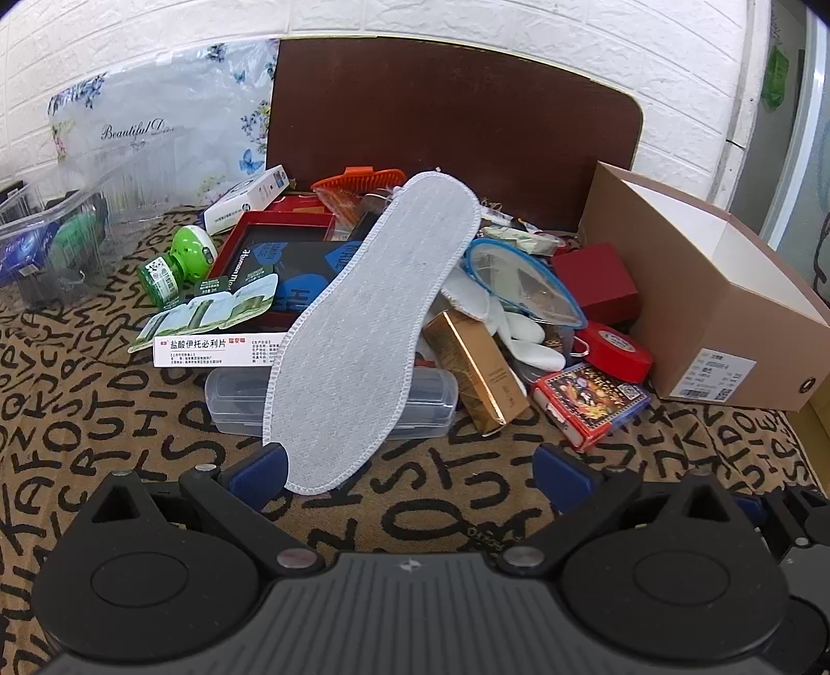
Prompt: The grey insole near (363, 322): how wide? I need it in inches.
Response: Probably around 2.5in.

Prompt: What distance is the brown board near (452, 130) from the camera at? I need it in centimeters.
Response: It's about 42.6cm away.

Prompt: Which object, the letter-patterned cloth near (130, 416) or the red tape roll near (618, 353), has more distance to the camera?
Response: The red tape roll is the more distant one.

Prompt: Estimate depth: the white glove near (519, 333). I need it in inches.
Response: The white glove near (519, 333) sits about 11.5in away.

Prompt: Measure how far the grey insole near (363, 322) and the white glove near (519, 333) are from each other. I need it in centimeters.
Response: Around 13.7cm.

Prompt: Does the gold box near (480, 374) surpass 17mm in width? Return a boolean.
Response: true

